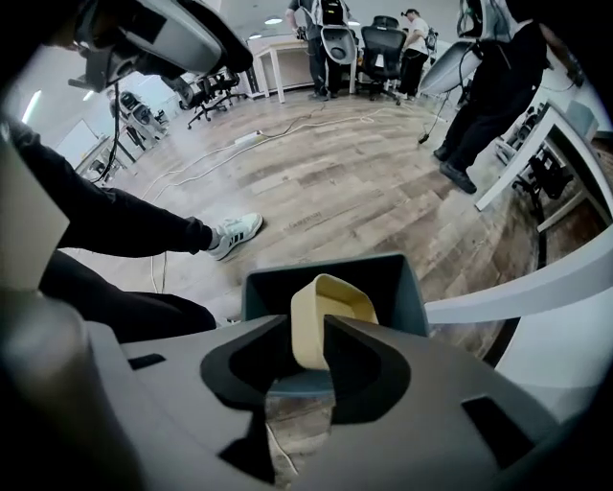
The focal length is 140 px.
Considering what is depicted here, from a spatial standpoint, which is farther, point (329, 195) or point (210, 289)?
point (329, 195)

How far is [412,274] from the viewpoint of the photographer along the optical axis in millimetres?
185

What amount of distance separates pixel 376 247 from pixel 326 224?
0.217 m

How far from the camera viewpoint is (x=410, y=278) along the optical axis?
0.189 meters

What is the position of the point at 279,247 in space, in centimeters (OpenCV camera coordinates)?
(-9.6, 1.5, 55.2)

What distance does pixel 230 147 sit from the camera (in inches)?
37.90

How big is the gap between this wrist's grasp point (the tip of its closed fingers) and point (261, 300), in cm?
16.3

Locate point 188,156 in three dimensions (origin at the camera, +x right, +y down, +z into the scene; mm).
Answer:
(-1115, -840, 1041)

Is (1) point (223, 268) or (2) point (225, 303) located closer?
(2) point (225, 303)

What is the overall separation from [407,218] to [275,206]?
1.959 ft

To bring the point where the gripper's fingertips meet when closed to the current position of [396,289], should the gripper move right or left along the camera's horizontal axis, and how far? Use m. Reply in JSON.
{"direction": "right", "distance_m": 0.172}

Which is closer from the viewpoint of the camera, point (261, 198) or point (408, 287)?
point (408, 287)

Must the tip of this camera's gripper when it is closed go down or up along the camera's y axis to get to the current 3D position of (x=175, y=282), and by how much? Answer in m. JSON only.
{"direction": "down", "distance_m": 0.128}

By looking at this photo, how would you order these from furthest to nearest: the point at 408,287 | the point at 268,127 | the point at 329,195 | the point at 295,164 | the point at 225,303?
the point at 268,127, the point at 295,164, the point at 329,195, the point at 225,303, the point at 408,287

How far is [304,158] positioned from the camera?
0.779 m

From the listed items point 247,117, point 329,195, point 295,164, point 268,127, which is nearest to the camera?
point 329,195

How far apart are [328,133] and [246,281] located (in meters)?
1.144

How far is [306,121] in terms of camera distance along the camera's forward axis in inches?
40.98

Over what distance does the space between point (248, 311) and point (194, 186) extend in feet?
3.314

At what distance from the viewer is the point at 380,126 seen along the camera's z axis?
3.138 ft

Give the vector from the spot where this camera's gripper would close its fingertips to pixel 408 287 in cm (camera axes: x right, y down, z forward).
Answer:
(17.1, 1.5, 8.7)

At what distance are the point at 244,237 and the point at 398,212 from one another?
67.6 centimetres

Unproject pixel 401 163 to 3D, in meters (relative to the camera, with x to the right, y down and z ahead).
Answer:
(0.597, -0.492, 0.717)

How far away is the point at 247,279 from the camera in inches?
8.39

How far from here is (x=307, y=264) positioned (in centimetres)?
21.1

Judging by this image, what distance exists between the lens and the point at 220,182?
769mm

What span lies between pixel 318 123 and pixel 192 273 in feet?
4.537
